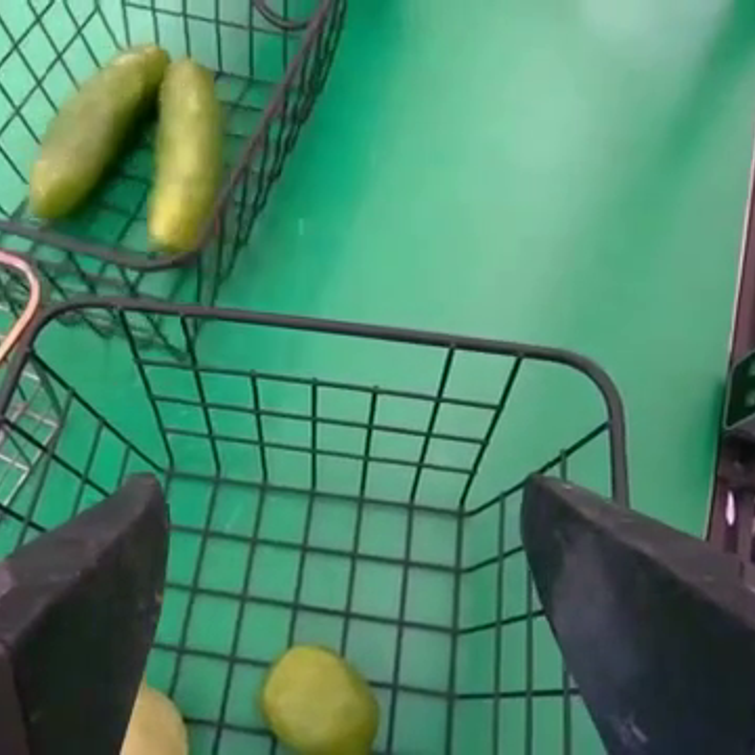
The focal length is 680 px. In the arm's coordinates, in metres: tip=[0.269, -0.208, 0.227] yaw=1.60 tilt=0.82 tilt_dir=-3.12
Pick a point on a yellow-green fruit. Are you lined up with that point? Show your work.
Yellow-green fruit: pixel (319, 705)
Going straight down, the gripper lands at: (307, 647)
Error right in the picture ≈ 0.005 m
Error up in the picture ≈ -0.023 m
Picture right, in the arm's axes = (cos(yaw), sin(yaw)) = (cos(1.60), sin(1.60)) = (-0.029, 1.000)
Picture up, in the arm's axes = (-sin(yaw), cos(yaw)) = (-1.000, -0.029)
Move = error right * picture right + error up * picture up = 0.005 * (-0.029, 1.000) + (-0.023) * (-1.000, -0.029) = (0.023, 0.006) m
New position = tip + move = (0.269, -0.208) + (0.023, 0.006) = (0.292, -0.202) m
Length of the move = sqrt(0.023^2 + 0.006^2) = 0.024 m
Lined up (within 0.02 m)? 0.024 >= 0.02, so no
